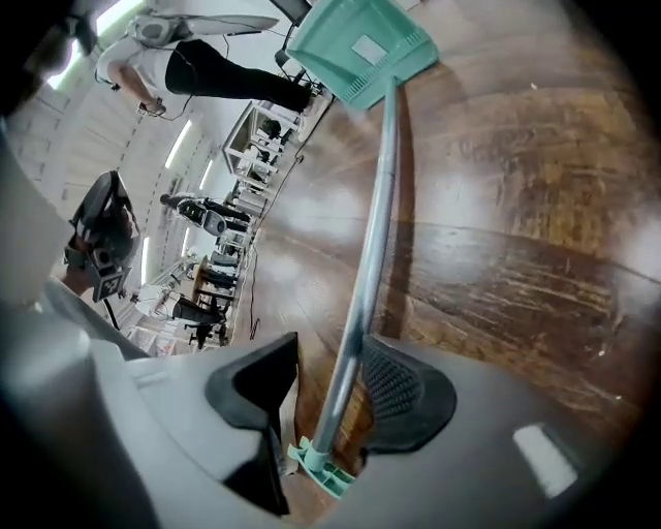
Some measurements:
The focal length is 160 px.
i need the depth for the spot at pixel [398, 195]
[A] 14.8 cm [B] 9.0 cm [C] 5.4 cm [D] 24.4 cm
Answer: A
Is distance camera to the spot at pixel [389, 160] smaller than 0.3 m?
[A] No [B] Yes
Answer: B
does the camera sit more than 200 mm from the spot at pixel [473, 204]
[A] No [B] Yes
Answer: A
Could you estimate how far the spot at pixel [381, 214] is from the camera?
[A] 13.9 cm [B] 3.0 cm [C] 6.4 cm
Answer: A
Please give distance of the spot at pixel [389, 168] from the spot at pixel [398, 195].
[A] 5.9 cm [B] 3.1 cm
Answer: B
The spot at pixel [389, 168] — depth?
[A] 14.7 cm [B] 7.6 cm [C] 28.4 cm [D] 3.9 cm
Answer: A
